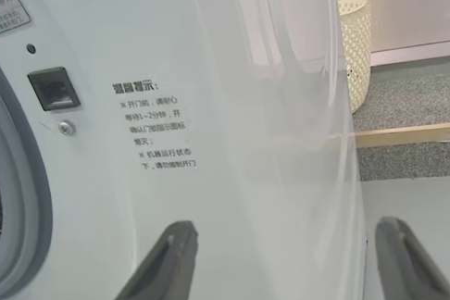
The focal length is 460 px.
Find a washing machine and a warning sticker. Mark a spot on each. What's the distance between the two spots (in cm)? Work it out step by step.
Washing machine: pixel (22, 68), depth ≈ 24.5 cm
Warning sticker: pixel (150, 103), depth ≈ 21.8 cm
Gap in the image plane ≈ 8.0 cm
Depth gap = 24.5 − 21.8 = 2.7 cm
Total distance = √(gap in the image plane² + depth gap²) = √(8.0² + 2.7²) = 8.4 cm
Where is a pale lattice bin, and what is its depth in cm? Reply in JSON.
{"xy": [356, 18], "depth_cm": 88.9}
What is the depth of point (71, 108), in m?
0.251
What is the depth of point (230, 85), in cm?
22.2
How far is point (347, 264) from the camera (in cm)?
57.1
